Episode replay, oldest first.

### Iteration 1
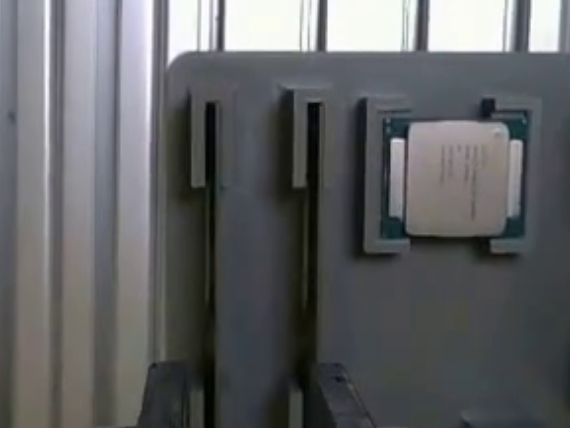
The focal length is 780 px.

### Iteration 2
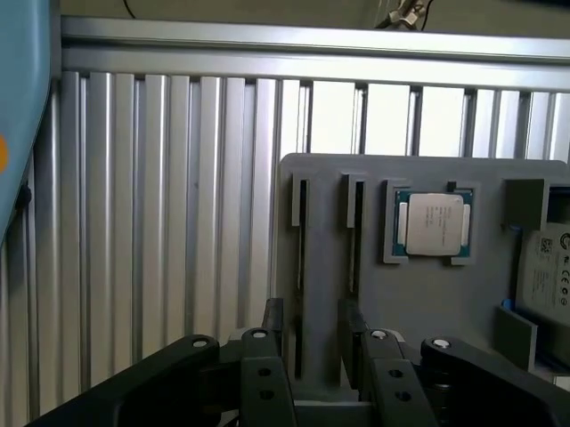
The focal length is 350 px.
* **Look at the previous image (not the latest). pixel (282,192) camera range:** 0.301 metres.
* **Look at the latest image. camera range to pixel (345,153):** 0.250 metres.
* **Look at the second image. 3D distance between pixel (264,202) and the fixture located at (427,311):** 0.145 metres.
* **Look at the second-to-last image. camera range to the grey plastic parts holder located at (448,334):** 0.316 metres.
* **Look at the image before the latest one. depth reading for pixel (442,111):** 0.304 metres.
